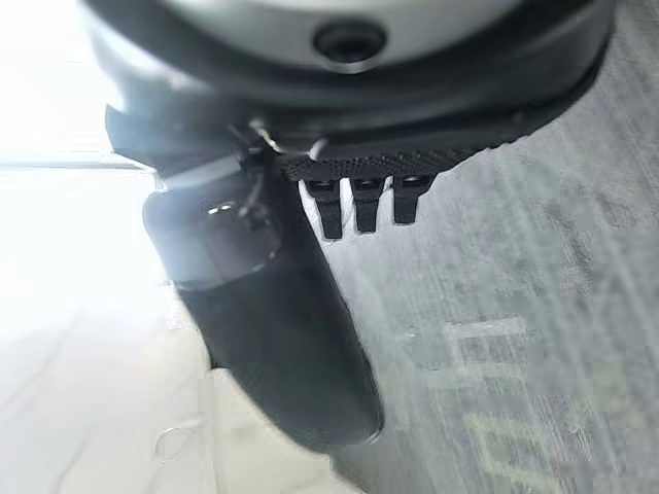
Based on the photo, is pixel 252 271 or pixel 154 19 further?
pixel 252 271

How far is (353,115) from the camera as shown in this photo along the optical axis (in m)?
0.052

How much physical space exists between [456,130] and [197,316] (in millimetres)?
73

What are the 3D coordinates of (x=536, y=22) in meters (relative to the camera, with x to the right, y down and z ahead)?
(0.043, -0.049, 0.064)

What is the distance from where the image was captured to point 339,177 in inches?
3.00

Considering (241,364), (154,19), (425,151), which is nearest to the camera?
(154,19)

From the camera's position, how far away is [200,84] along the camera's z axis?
0.154 ft

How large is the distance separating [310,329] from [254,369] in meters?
0.020

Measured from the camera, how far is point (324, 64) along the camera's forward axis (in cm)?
4.6

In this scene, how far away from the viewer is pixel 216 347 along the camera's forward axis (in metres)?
0.083

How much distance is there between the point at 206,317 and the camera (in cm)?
7.9

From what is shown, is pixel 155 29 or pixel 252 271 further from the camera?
pixel 252 271

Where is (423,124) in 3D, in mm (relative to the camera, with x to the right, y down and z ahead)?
(17, -24, 55)

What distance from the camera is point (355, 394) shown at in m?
0.098

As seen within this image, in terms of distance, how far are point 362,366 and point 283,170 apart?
0.220 feet

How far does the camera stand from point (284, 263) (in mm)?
76

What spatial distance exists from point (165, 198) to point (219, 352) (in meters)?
0.042

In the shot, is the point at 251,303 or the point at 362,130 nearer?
the point at 362,130

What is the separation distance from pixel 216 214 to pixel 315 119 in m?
0.032

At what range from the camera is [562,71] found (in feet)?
0.205

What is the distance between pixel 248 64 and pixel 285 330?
0.192 ft

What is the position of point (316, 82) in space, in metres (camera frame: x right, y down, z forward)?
(-0.002, -0.027, 0.048)

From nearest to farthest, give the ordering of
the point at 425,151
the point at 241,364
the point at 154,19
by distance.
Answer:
the point at 154,19, the point at 425,151, the point at 241,364
